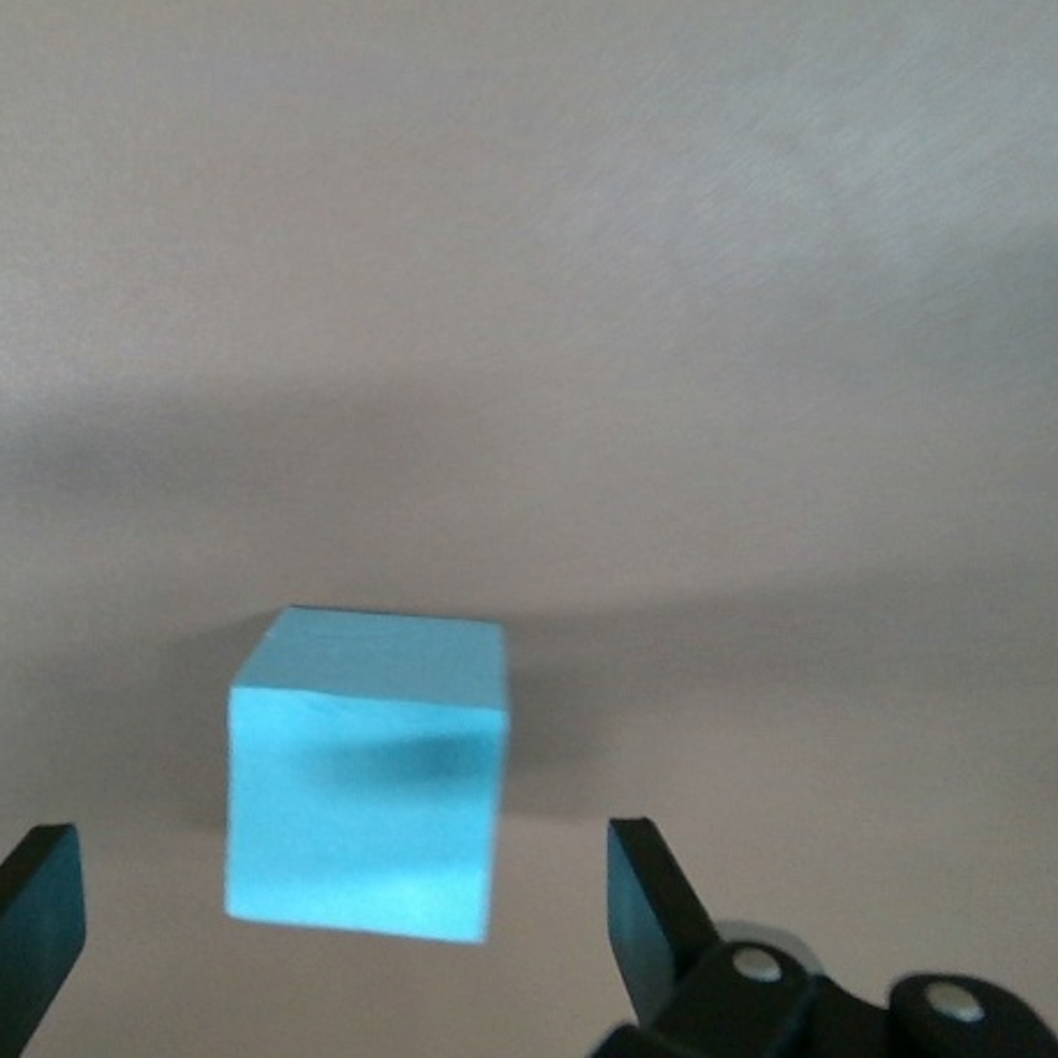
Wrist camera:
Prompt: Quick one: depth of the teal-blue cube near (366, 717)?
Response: approx. 19.8 centimeters

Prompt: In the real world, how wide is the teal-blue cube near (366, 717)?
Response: approx. 6.1 centimeters

